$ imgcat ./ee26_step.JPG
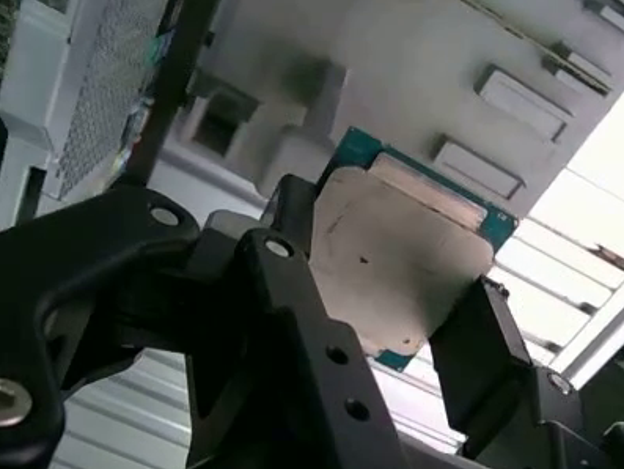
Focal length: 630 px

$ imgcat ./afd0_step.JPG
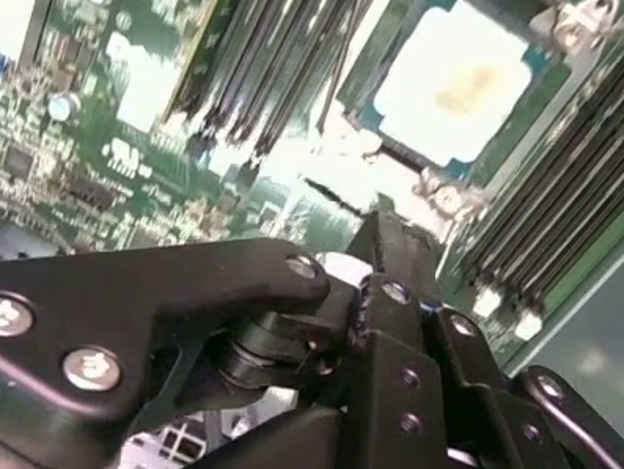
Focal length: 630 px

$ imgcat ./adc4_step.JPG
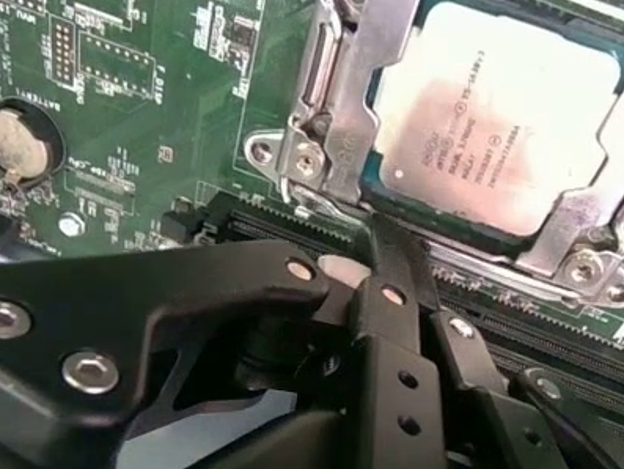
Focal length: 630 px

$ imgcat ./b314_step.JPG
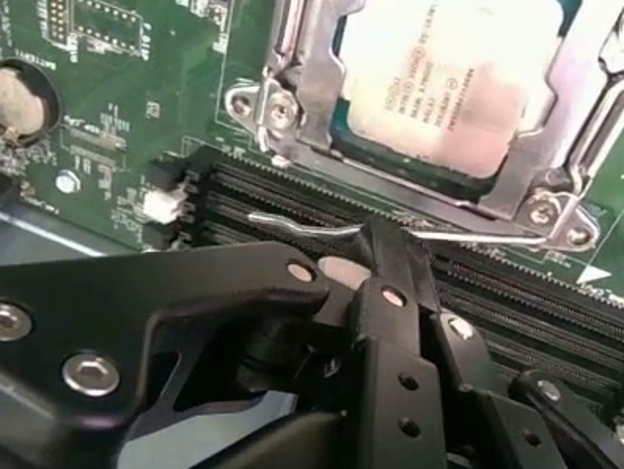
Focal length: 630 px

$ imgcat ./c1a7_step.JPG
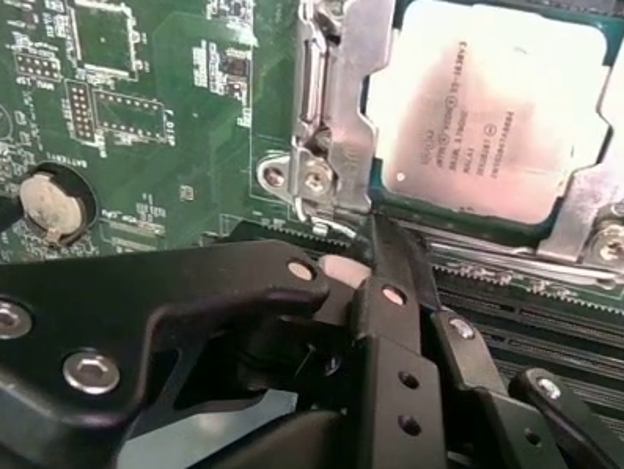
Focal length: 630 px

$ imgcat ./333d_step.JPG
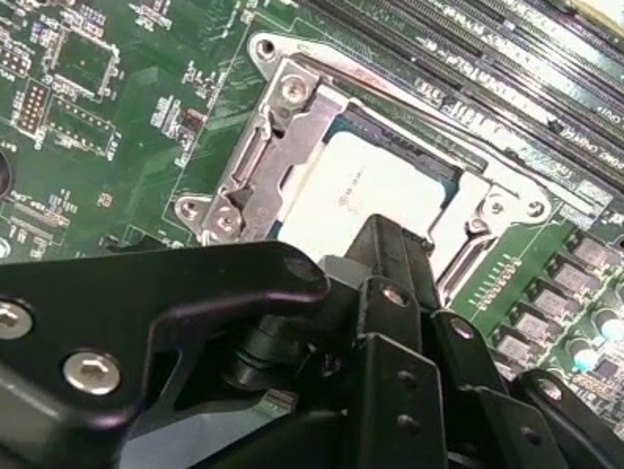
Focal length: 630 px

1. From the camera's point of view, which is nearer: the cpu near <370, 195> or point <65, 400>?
point <65, 400>
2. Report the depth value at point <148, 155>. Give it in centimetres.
20.0 cm
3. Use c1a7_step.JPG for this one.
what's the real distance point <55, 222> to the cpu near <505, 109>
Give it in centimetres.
13.2 cm
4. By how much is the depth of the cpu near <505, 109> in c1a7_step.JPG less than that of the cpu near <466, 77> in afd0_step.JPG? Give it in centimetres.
8.8 cm
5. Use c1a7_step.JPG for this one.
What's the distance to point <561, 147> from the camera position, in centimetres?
12.7 cm
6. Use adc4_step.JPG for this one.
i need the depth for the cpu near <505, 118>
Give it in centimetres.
12.8 cm
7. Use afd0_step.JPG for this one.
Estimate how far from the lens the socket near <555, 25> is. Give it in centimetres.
20.7 cm
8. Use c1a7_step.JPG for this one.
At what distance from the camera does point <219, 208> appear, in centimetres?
17.3 cm
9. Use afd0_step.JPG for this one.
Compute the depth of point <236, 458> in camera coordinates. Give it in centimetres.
7.4 cm
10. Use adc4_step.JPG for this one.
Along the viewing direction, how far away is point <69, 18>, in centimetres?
15.7 cm
